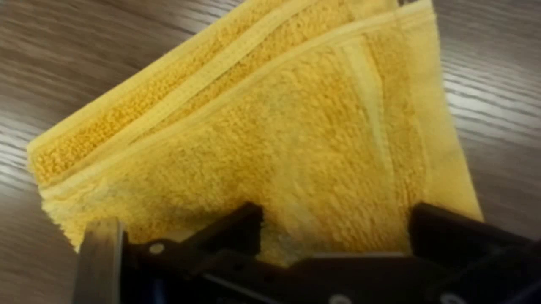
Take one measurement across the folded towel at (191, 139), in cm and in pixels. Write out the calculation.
Actual size ~ 18.3 cm
Edges: (27, 156), (450, 114)
Size in pixels = sqrt((450 - 27)**2 + (156 - 114)**2) = 425 px
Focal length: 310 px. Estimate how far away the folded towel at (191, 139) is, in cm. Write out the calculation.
Distance from the camera = focal length * actual size / size in pixels = 310 * 18.3 / 425 = 13.3 cm
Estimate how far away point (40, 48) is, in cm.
13.7
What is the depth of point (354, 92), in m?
0.126
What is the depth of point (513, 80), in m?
0.133
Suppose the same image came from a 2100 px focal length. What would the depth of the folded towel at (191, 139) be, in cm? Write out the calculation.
Distance from the camera = focal length * actual size / size in pixels = 2100 * 18.3 / 425 = 90.4 cm
